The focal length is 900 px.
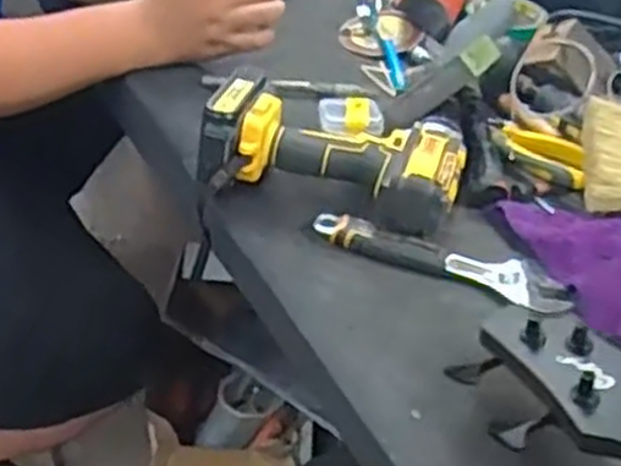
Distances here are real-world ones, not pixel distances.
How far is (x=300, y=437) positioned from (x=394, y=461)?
67.4 cm

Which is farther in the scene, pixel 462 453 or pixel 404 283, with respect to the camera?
pixel 404 283

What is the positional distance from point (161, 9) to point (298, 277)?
34.4 centimetres

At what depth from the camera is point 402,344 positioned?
2.058 feet

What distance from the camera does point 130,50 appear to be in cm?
88.5

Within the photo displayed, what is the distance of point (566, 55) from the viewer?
0.841m

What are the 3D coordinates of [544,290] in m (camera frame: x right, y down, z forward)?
(0.176, 0.043, 0.671)

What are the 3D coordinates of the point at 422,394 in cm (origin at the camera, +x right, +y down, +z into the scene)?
(7.4, 10.7, 59.2)

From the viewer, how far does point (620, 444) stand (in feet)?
1.598

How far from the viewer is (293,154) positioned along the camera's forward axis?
0.731 m

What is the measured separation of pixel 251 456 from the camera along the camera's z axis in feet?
3.973

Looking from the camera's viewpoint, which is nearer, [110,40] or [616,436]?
[616,436]

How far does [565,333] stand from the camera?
0.559 m

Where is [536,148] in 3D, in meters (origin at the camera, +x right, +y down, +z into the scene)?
(0.205, -0.077, 0.811)

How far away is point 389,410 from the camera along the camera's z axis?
0.586m

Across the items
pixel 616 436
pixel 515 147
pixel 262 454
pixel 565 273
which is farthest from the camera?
pixel 262 454

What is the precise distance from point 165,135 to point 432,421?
404 mm

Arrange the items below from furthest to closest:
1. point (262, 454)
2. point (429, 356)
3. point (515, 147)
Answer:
point (262, 454) → point (515, 147) → point (429, 356)

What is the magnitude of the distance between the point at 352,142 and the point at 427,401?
0.796ft

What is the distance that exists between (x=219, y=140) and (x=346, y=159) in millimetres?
103

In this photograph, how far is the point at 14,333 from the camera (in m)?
1.006

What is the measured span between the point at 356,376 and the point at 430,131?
0.240m

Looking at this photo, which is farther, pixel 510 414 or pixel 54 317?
pixel 54 317
